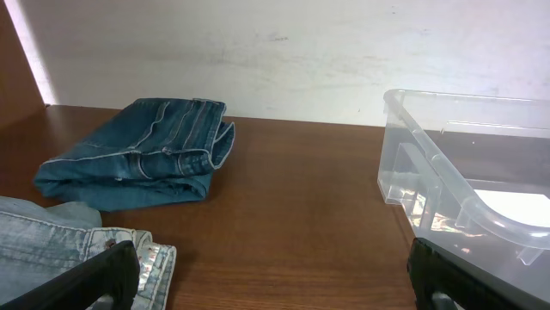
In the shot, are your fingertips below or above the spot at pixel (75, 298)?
above
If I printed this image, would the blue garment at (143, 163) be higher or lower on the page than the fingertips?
higher
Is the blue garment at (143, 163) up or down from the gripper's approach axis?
down
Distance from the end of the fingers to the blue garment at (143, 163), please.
301 mm
